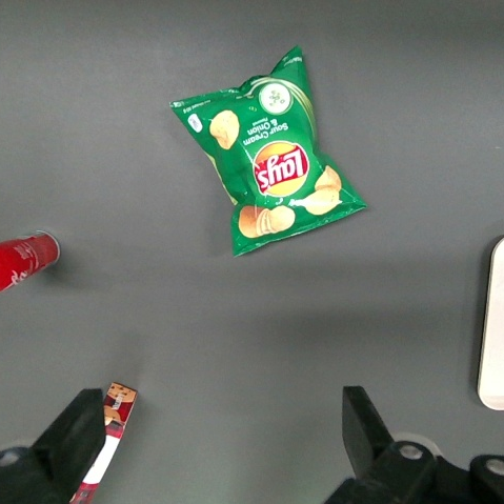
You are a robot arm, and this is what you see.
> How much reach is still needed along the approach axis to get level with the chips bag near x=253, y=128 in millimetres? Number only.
344
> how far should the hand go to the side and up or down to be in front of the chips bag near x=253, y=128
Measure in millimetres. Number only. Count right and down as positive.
17, -149
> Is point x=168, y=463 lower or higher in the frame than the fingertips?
lower
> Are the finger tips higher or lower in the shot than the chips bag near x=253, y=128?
lower
